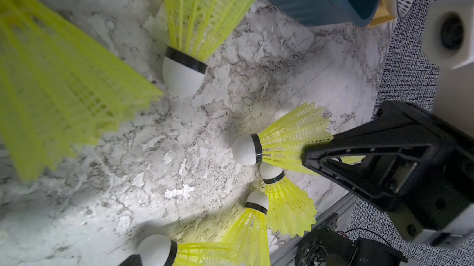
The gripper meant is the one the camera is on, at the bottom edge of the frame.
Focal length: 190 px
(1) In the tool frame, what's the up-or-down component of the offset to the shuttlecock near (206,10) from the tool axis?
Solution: 10.8 cm up.
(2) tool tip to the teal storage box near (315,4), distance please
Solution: Approx. 18.8 cm.
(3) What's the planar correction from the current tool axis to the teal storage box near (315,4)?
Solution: 6.9 cm right; 12.2 cm up.
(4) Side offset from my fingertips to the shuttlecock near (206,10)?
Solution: 1.2 cm left.
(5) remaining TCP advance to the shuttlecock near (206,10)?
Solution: Approx. 5.8 cm.
